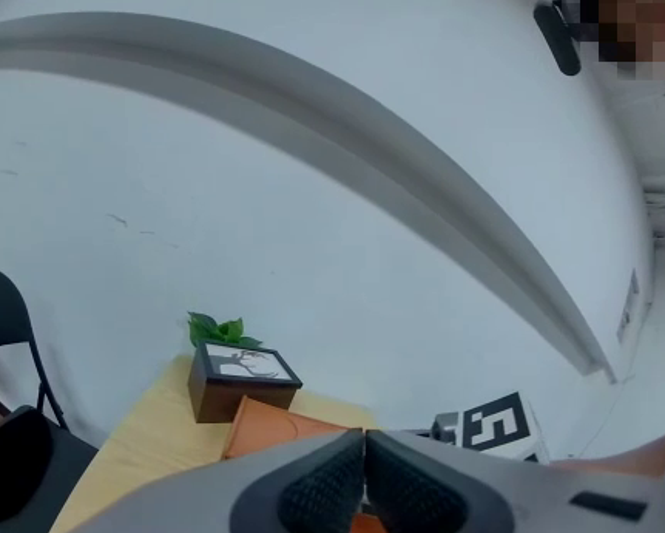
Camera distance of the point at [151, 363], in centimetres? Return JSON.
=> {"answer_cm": 57}
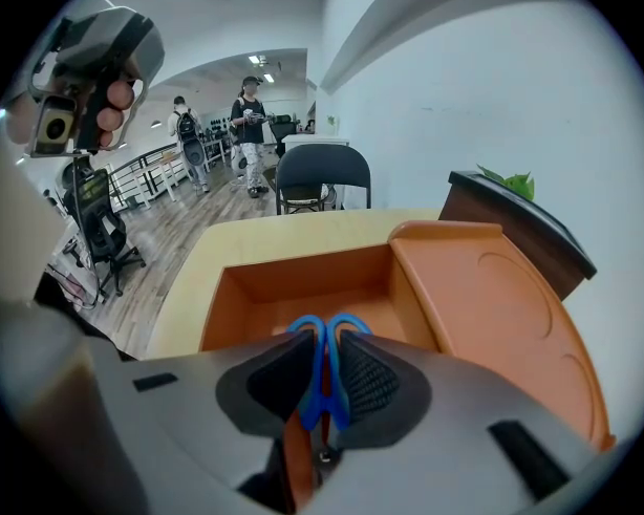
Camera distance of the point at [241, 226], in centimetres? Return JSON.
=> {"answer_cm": 27}
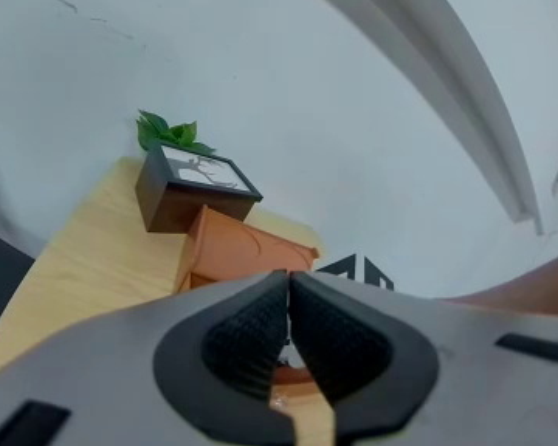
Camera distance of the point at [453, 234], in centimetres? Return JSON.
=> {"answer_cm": 119}
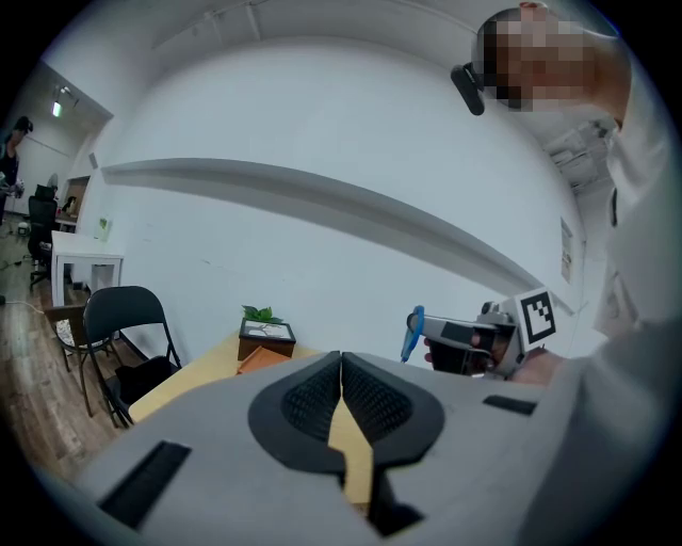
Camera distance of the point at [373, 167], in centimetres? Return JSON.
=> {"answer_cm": 60}
